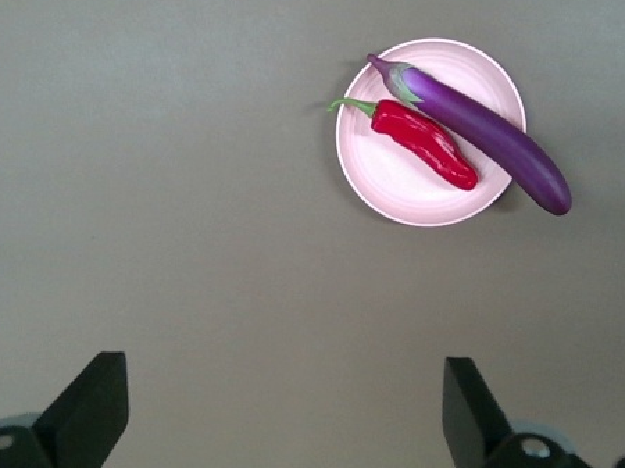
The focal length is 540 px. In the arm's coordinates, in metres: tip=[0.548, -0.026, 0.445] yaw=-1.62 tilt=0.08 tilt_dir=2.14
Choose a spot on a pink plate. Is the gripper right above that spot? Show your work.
Pink plate: at (396, 185)
Spot straight below the gripper: (336, 186)
Gap right in the picture ~ 0.067 m
Gap up in the picture ~ 0.001 m
Picture right, in the arm's axes = (cos(yaw), sin(yaw)) = (cos(-1.62), sin(-1.62)) = (-0.049, -0.999)
Picture up, in the arm's axes = (-sin(yaw), cos(yaw)) = (0.999, -0.049)
Move = gap right * picture right + gap up * picture up = 0.067 * (-0.049, -0.999) + 0.001 * (0.999, -0.049) = (-0.002, -0.067) m
Goal = tip + move = (0.548, -0.026) + (-0.002, -0.067) = (0.546, -0.093) m
Length of the move = sqrt((-0.002)**2 + (-0.067)**2) = 0.067 m
Lined up (within 0.02 m)? 0.067 >= 0.02, so no
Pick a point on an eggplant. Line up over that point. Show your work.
Eggplant: at (418, 89)
Spot straight below the gripper: (336, 186)
Gap right in the picture ~ 0.086 m
Gap up in the picture ~ 0.103 m
Picture right, in the arm's axes = (cos(yaw), sin(yaw)) = (cos(-1.62), sin(-1.62)) = (-0.049, -0.999)
Picture up, in the arm's axes = (-sin(yaw), cos(yaw)) = (0.999, -0.049)
Move = gap right * picture right + gap up * picture up = 0.086 * (-0.049, -0.999) + 0.103 * (0.999, -0.049) = (0.099, -0.091) m
Goal = tip + move = (0.548, -0.026) + (0.099, -0.091) = (0.647, -0.117) m
Length of the move = sqrt(0.099**2 + (-0.091)**2) = 0.134 m
Already lined up (within 0.02 m)? 0.134 >= 0.02, so no
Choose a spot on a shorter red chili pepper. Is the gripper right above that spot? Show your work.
Shorter red chili pepper: at (413, 129)
Spot straight below the gripper: (336, 186)
Gap right in the picture ~ 0.082 m
Gap up in the picture ~ 0.063 m
Picture right, in the arm's axes = (cos(yaw), sin(yaw)) = (cos(-1.62), sin(-1.62)) = (-0.049, -0.999)
Picture up, in the arm's axes = (-sin(yaw), cos(yaw)) = (0.999, -0.049)
Move = gap right * picture right + gap up * picture up = 0.082 * (-0.049, -0.999) + 0.063 * (0.999, -0.049) = (0.059, -0.085) m
Goal = tip + move = (0.548, -0.026) + (0.059, -0.085) = (0.607, -0.111) m
Length of the move = sqrt(0.059**2 + (-0.085)**2) = 0.103 m
Lined up (within 0.02 m)? 0.103 >= 0.02, so no
